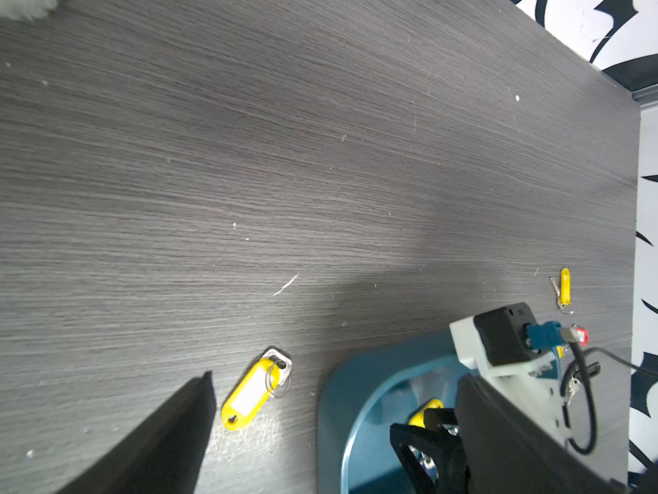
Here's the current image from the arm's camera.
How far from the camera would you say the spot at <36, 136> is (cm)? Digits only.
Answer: 14.8
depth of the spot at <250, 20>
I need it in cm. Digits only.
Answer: 19.9
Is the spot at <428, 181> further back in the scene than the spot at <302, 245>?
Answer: Yes.
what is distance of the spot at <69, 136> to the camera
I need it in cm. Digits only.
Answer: 15.4
